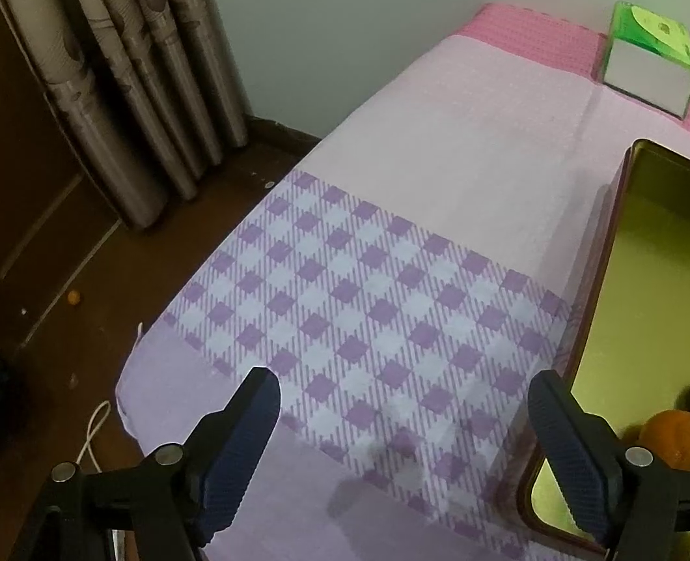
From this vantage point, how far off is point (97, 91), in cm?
66.3 centimeters.
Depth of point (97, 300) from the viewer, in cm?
91.3 centimeters.
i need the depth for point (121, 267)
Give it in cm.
94.8 centimeters.
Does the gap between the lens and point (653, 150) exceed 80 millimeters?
Yes.
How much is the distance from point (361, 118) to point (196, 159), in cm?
80.2 centimeters.
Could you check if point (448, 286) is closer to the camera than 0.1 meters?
No.
